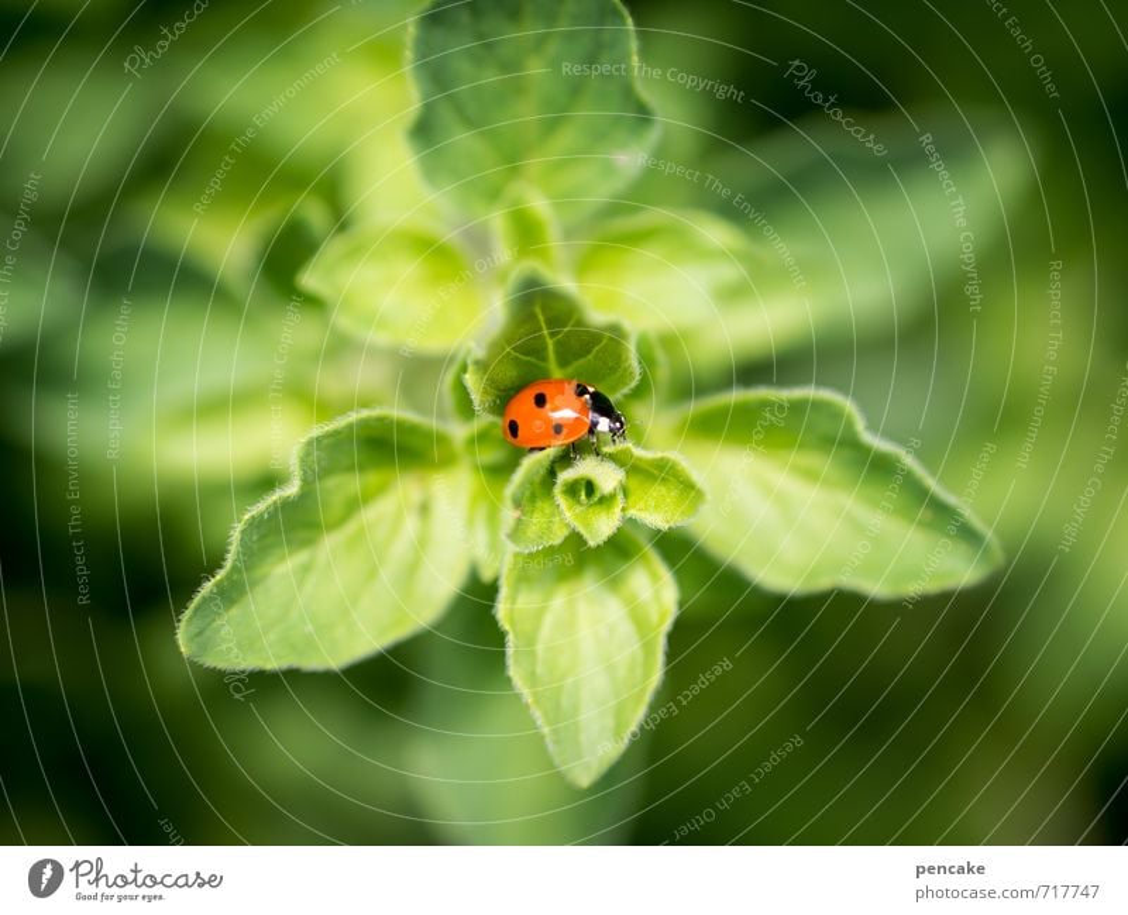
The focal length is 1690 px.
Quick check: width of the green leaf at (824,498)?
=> approx. 1.1 centimetres
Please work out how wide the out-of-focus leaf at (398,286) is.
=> approx. 0.7 centimetres
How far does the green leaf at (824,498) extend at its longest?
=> approx. 2.1 centimetres
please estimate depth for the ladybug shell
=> approx. 9.7 centimetres
